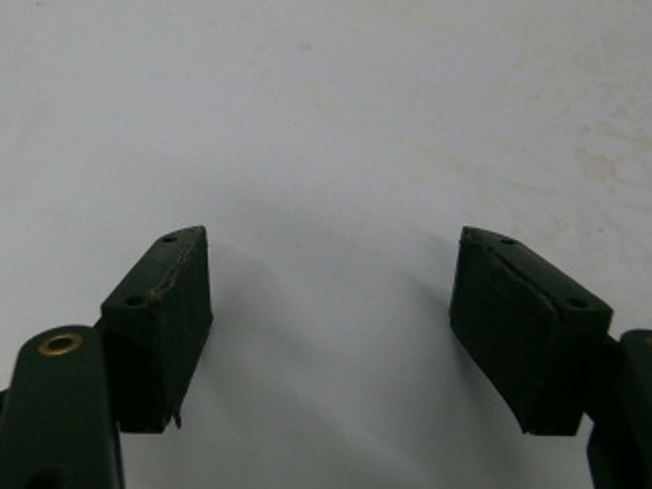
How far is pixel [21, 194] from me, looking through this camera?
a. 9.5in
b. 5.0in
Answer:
b
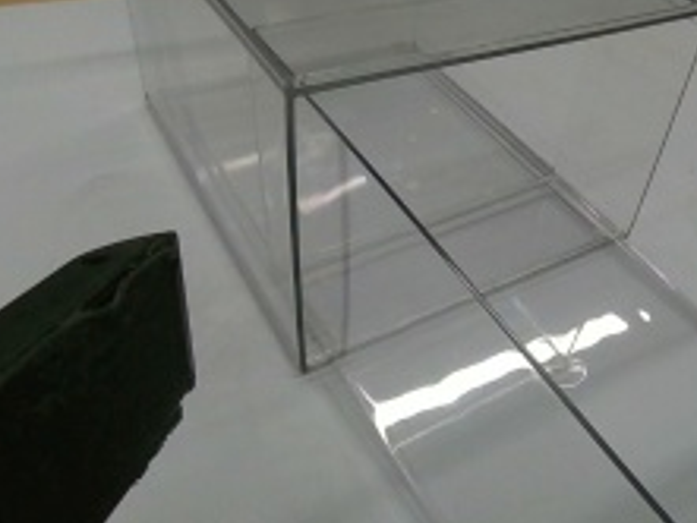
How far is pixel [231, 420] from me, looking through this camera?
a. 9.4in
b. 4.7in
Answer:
a
